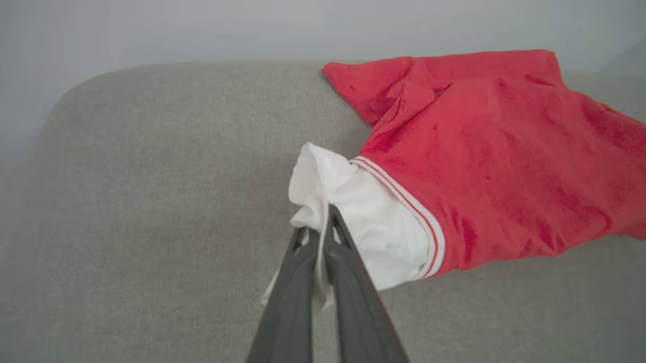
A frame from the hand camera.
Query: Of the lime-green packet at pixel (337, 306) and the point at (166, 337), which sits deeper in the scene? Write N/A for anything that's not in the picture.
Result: N/A
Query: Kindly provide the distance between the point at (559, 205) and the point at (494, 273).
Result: 3.5 inches
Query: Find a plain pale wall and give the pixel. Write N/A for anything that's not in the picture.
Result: (202, 30)
